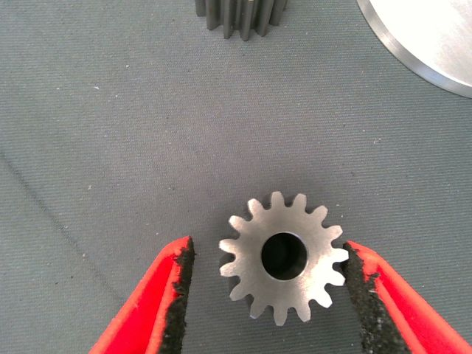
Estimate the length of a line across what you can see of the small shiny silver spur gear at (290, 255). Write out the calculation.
True span ≈ 3.5 cm
Opposite edges: (221, 274), (332, 245)
Span in the image = √((332 − 221)² + (274 − 245)²) = 115 px
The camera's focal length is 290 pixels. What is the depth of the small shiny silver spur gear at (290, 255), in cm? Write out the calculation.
Depth = focal length × true span ÷ span in the image = 290 × 3.5 ÷ 115 = 8.8 cm
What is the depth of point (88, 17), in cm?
12.3
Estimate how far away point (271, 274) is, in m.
0.09
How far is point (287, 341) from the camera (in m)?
0.11
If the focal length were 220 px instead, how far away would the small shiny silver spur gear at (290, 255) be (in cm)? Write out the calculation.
Depth = focal length × true span ÷ span in the image = 220 × 3.5 ÷ 115 = 6.7 cm
